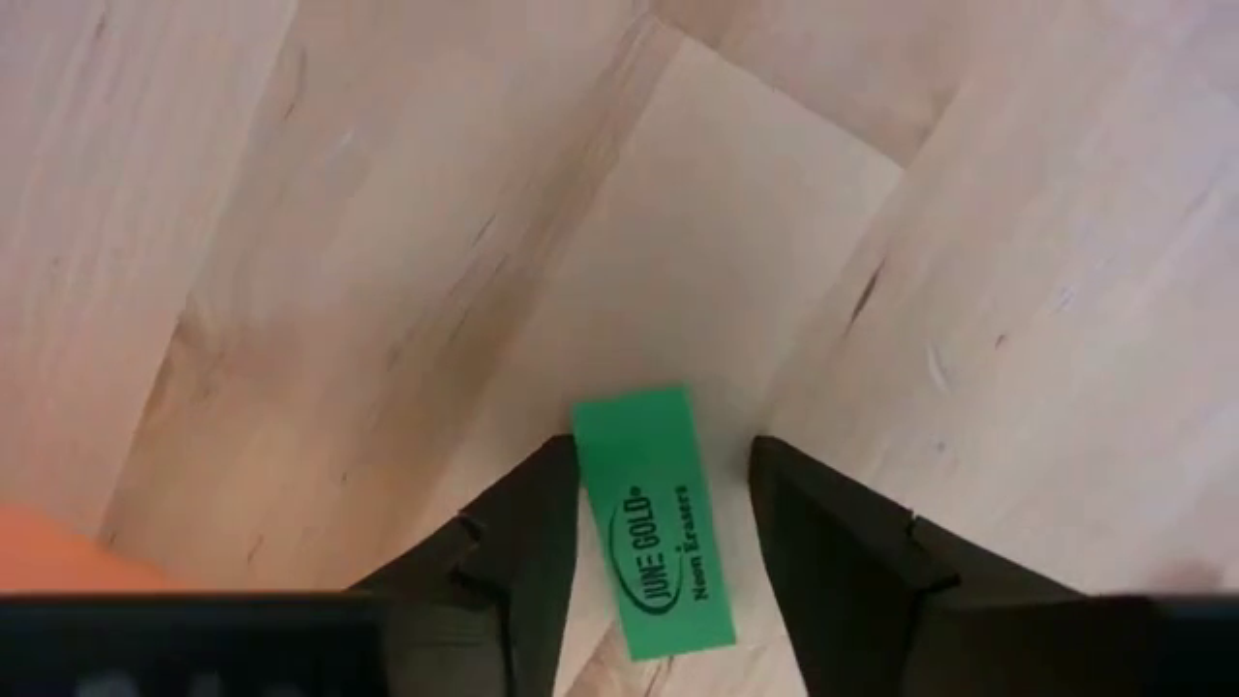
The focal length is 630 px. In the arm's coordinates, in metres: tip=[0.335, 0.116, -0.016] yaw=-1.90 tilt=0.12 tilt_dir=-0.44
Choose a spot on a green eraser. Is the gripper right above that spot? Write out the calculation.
Green eraser: at (655, 517)
Going straight down, the gripper lands at: (675, 459)
Gap right in the image ~ -0.005 m
Gap up in the image ~ -0.005 m
Image right, in the arm's axes = (cos(yaw), sin(yaw)) = (cos(-1.90), sin(-1.90)) = (-0.323, -0.946)
Image up, in the arm's axes = (-sin(yaw), cos(yaw)) = (0.946, -0.323)
Move = gap right * image right + gap up * image up = -0.005 * (-0.323, -0.946) + (-0.005) * (0.946, -0.323) = (-0.003, 0.006) m
Goal = tip + move = (0.335, 0.116) + (-0.003, 0.006) = (0.332, 0.122) m
Length of the move = sqrt((-0.003)**2 + 0.006**2) = 0.007 m
Lined up (within 0.02 m)? 0.007 < 0.02, so yes
